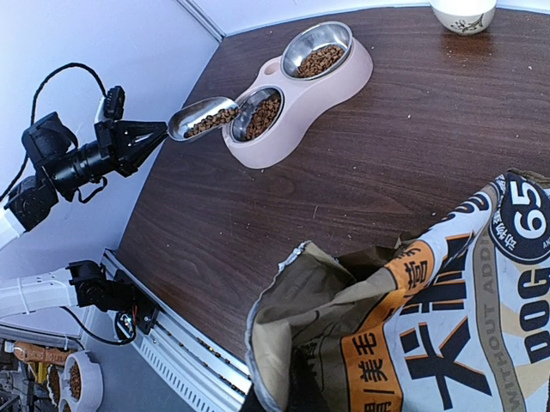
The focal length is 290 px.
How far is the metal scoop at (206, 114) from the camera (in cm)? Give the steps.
True size ≈ 11.4 cm
Opposite edges: (168, 134), (234, 101)
Size in the image = √((234 - 168)² + (134 - 101)²) = 74 px
Depth = focal length · true size / size in the image = 290 · 11.4 / 74 = 44.7 cm
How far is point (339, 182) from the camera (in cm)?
40.4
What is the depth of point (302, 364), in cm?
7.8
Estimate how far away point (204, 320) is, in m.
0.440
